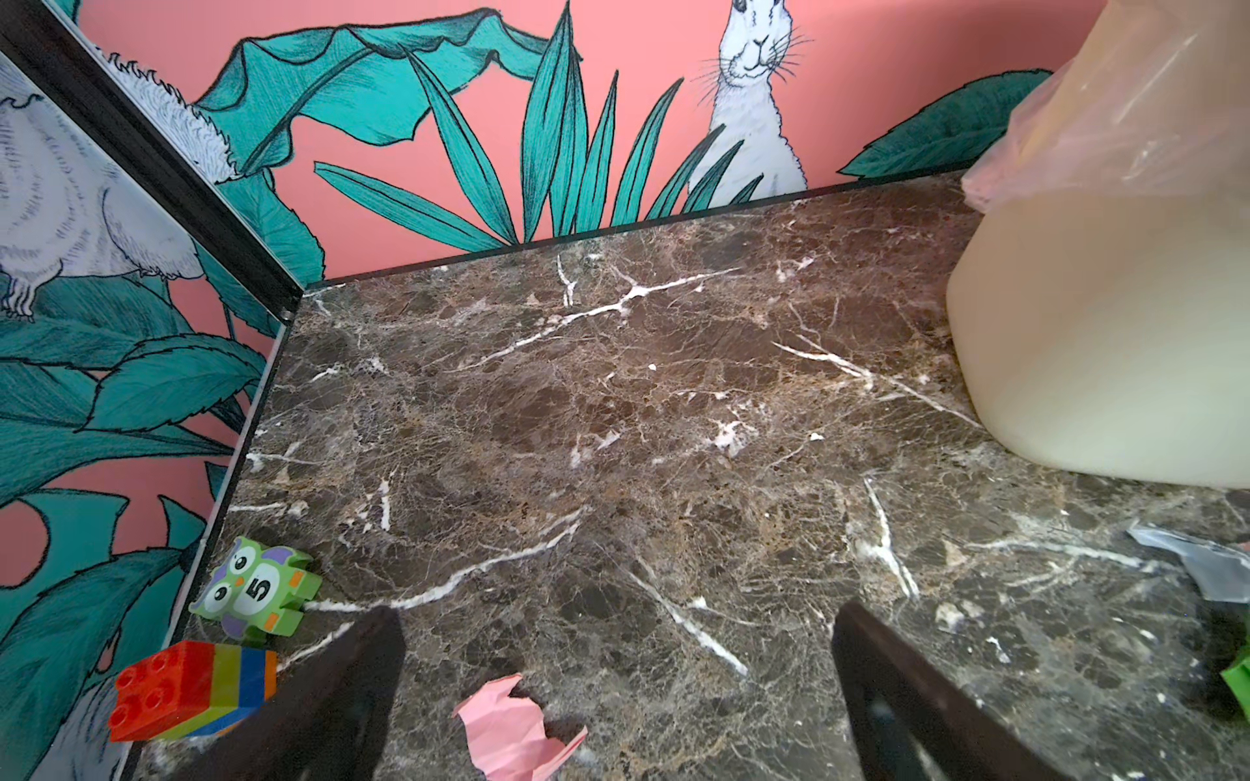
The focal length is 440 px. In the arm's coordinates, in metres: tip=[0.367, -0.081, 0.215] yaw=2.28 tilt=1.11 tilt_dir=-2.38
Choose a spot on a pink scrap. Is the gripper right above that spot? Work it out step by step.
Pink scrap: at (515, 726)
Going straight down, the gripper lands at: (644, 693)
Gap right in the picture: about -0.073 m
Gap up in the picture: about -0.014 m
Picture right, in the arm's axes = (cos(yaw), sin(yaw)) = (cos(2.28), sin(2.28)) = (-0.651, 0.759)
Picture up, in the arm's axes = (-sin(yaw), cos(yaw)) = (-0.759, -0.651)
Move = gap right * picture right + gap up * picture up = -0.073 * (-0.651, 0.759) + (-0.014) * (-0.759, -0.651) = (0.058, -0.046) m
Target = tip + move = (0.367, -0.081) + (0.058, -0.046) = (0.425, -0.127) m
Length of the move = sqrt(0.058^2 + (-0.046)^2) = 0.074 m
Lined up (within 0.02 m)? 0.074 >= 0.02, so no
